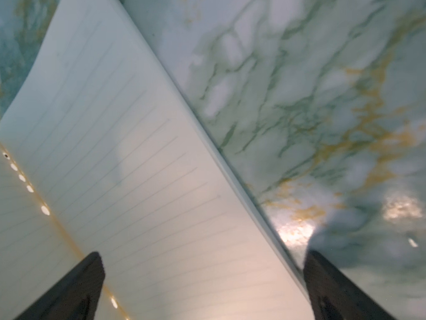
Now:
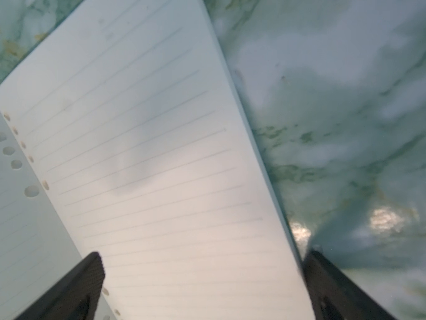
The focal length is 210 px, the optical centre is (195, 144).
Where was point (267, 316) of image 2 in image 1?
[189, 291]
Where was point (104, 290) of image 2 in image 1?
hidden
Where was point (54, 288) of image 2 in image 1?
on the gripper
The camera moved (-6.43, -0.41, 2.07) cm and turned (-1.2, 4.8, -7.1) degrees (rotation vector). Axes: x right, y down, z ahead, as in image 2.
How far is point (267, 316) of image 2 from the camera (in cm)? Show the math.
In image 1: (189, 291)
Lens distortion: small, but non-square pixels can throw off triangulation
Depth by eye ≈ 11.3 cm
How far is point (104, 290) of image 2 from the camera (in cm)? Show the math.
In image 1: hidden, so can't triangulate
Depth by eye ≈ 16.0 cm
